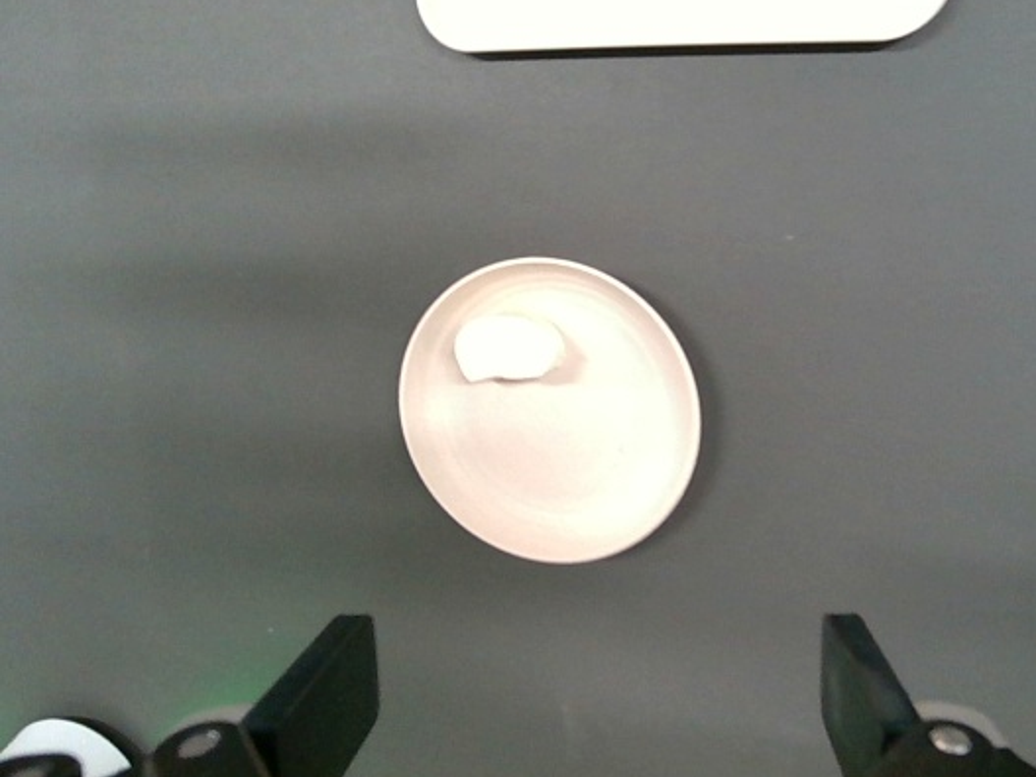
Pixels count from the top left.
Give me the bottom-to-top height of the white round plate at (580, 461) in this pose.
19mm.
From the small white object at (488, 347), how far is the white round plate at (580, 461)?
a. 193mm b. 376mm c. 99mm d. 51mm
c.
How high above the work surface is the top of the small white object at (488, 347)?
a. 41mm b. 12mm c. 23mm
a.
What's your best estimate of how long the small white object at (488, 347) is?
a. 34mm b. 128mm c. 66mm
c.
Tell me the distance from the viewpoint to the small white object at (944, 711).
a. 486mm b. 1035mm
a.
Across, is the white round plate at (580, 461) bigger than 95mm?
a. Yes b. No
a.
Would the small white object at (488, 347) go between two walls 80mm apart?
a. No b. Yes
b.
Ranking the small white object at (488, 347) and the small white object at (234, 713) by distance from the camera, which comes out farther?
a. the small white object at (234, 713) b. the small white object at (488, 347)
a.
